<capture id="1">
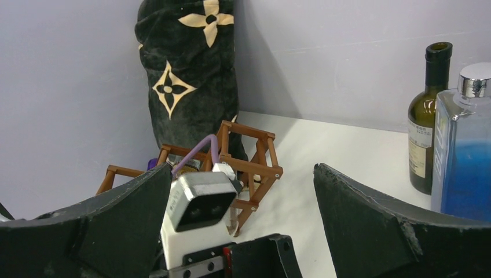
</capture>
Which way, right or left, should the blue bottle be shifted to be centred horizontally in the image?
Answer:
Left.
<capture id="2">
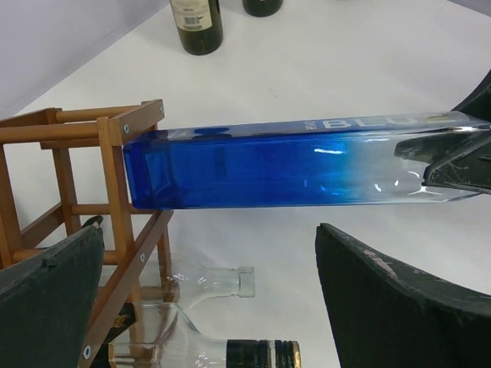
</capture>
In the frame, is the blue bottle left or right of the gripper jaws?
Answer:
Right.
